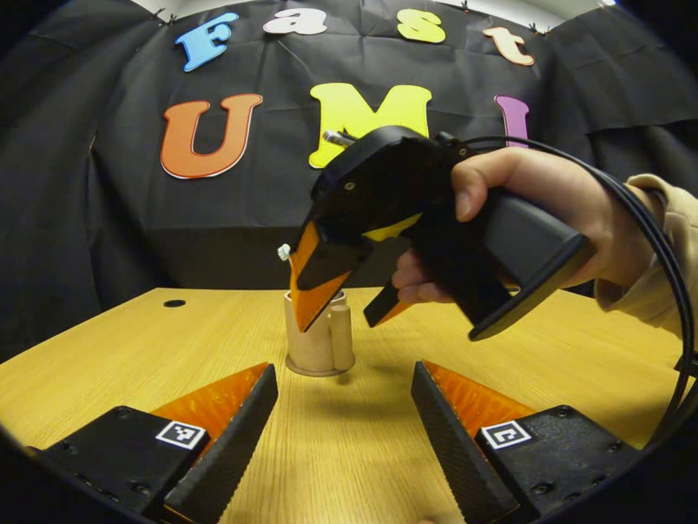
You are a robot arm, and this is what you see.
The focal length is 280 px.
(1) What's the distance between point [186, 264] and point [495, 165] in cm?
Solution: 70.1
(2) how far is point [344, 339] from point [375, 116] in real life
Answer in cm.
Solution: 64.5
(3) Need depth of point [495, 165] from the camera. Answer in cm.
Solution: 12.5
(4) Distance from point [160, 255] to point [291, 350] in cm?
Solution: 53.3
(5) what is distance of point [160, 255] to the camera
Answer in cm.
Solution: 60.0
(6) Estimate the distance from the camera to point [291, 350]. Answer in cm.
Solution: 30.2
(7) From the camera's point of view, is point [139, 307] or point [186, 264] farther away?
Solution: point [186, 264]
